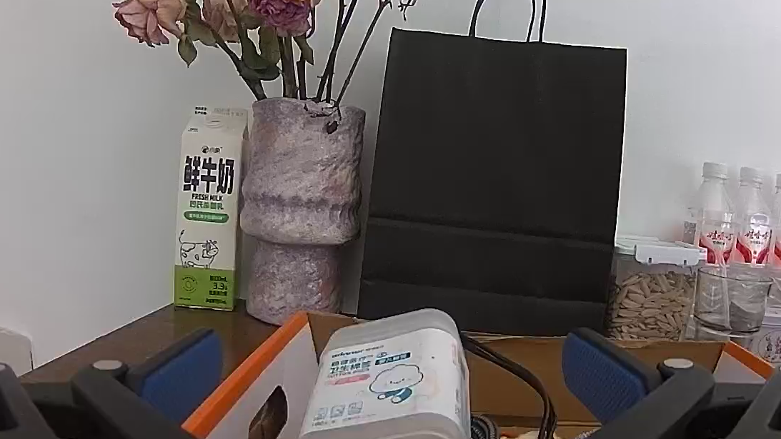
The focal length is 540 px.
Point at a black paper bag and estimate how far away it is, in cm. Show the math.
Location: (491, 220)
Endpoints: (373, 168), (617, 197)
Span in the image = sqrt((617 - 373)**2 + (197 - 168)**2) = 246 px
Physical span ~ 24.7 cm
Distance from the camera = focal length * physical span / span in the image = 540 * 24.7 / 246 = 54.2 cm
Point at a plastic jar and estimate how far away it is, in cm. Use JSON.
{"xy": [654, 275], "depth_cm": 50.7}
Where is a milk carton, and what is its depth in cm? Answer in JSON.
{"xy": [213, 137], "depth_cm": 56.9}
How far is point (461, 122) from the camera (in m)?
0.53
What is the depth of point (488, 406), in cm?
35.9
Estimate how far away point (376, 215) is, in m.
0.53
